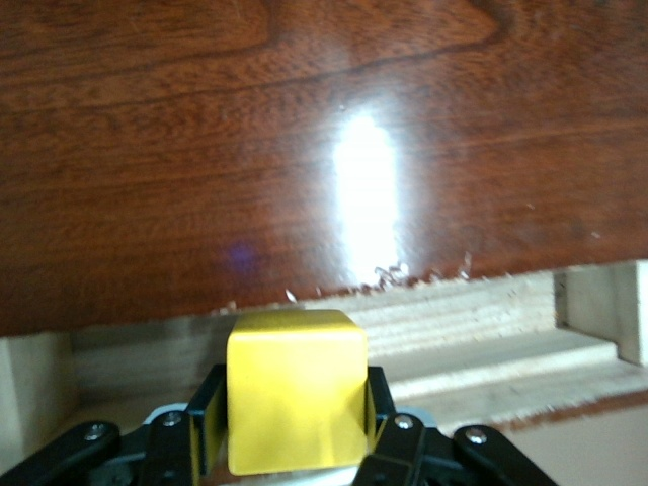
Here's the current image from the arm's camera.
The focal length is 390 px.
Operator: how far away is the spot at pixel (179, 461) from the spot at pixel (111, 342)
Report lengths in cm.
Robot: 14.5 cm.
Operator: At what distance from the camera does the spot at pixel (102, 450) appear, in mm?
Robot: 102 mm.
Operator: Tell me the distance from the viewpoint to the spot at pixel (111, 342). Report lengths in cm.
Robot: 21.3 cm.
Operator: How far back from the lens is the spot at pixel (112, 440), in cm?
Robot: 10.5 cm.
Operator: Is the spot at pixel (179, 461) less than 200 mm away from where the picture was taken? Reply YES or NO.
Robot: YES.
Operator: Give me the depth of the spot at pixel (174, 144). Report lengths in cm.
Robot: 13.0 cm.
